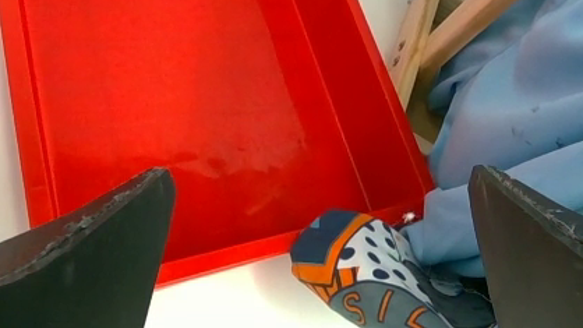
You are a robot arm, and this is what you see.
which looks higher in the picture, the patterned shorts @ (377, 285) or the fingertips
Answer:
the fingertips
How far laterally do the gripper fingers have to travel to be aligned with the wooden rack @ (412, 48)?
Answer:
right 9.2 centimeters
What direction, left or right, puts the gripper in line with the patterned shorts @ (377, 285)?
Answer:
right
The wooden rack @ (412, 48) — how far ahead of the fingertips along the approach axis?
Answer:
32.8 centimeters
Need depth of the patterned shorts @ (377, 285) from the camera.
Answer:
31.6 centimeters
